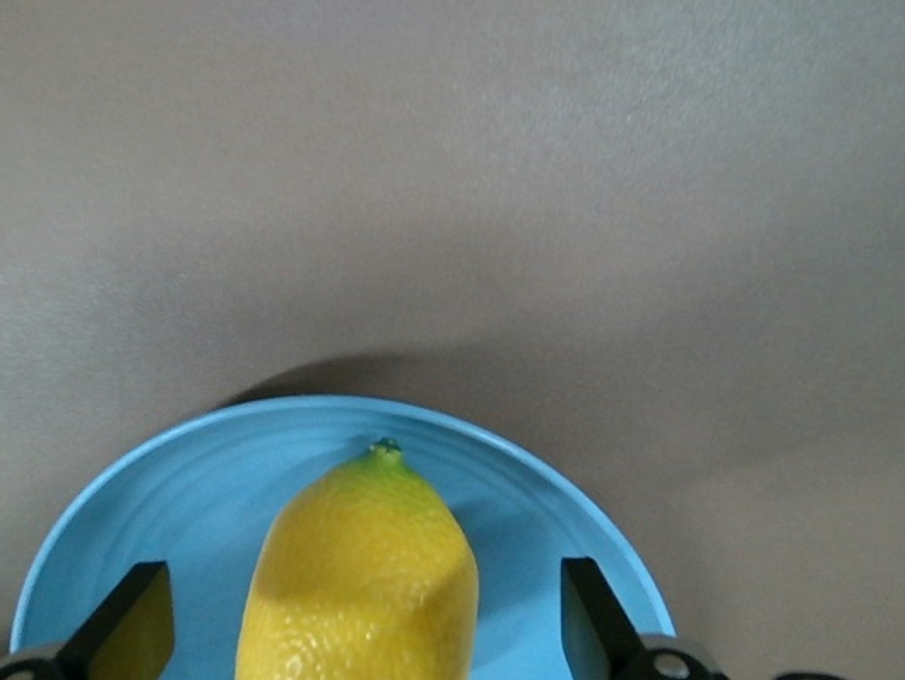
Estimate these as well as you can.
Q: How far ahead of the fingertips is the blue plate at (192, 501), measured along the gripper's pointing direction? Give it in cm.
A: 4.3 cm.
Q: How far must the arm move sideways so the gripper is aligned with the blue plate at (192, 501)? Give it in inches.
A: 2.3 in left.
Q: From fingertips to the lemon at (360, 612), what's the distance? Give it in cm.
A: 1.6 cm.
